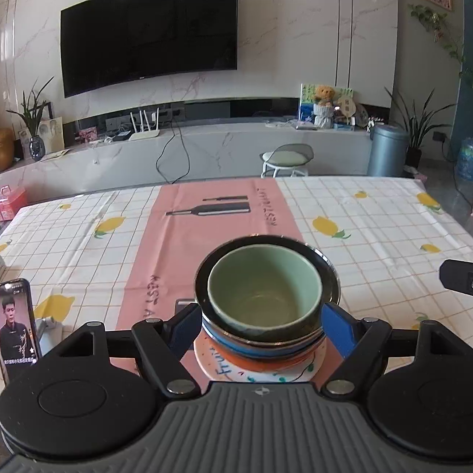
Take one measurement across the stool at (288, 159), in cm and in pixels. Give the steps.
Actual size ≈ 26.7 cm
Endpoints: (263, 161), (312, 159)
Apparent size = √((312 - 263)² + (161 - 159)²) = 49 px
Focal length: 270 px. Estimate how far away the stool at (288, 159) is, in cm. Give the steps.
Depth = focal length × actual size / apparent size = 270 × 26.7 / 49 = 147.1 cm
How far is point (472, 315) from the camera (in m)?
0.316
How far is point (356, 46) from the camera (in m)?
1.429
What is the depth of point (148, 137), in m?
1.452
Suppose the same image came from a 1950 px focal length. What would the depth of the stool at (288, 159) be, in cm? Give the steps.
Depth = focal length × actual size / apparent size = 1950 × 26.7 / 49 = 1062.6 cm
